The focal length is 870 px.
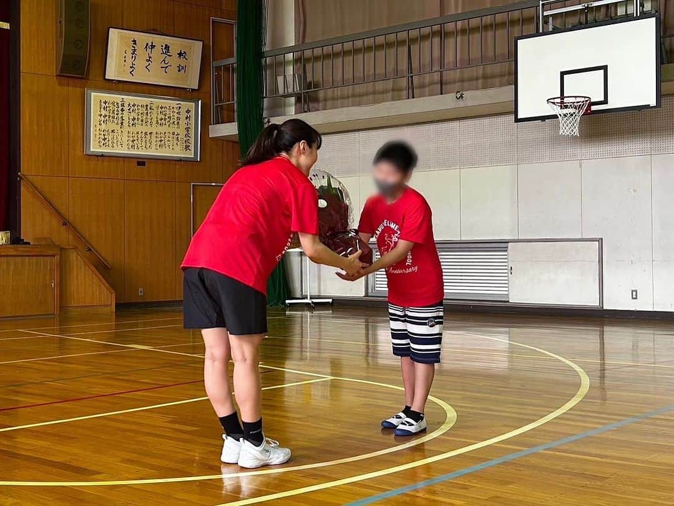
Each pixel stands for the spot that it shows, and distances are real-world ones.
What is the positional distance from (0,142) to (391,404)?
913 cm

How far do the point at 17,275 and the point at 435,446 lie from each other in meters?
8.66

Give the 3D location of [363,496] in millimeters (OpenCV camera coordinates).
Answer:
(89, 801, 2871)

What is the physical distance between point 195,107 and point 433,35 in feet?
13.6

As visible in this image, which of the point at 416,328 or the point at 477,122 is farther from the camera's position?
the point at 477,122

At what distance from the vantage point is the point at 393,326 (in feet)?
13.5

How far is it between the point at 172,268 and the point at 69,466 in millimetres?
10556

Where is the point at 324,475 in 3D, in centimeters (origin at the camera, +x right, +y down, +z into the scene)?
(-5, 81, 317)

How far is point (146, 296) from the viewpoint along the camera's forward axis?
13439mm

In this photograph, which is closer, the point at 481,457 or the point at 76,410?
the point at 481,457

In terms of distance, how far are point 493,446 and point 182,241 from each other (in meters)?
10.9

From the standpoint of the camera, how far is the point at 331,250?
3650 millimetres

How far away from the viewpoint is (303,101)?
13492 mm

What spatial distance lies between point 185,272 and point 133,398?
1873 mm

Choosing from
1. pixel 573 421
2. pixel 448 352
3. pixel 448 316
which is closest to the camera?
pixel 573 421

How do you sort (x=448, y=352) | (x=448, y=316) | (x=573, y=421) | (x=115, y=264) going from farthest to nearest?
(x=115, y=264)
(x=448, y=316)
(x=448, y=352)
(x=573, y=421)

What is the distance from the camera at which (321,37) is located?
1339cm

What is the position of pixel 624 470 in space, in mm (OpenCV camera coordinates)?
(1055, 796, 3197)

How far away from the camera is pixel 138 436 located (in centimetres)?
391

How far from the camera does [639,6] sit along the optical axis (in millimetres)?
9733

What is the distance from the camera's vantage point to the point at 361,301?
1321 cm

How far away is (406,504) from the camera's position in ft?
9.09

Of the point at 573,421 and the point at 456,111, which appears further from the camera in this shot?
the point at 456,111
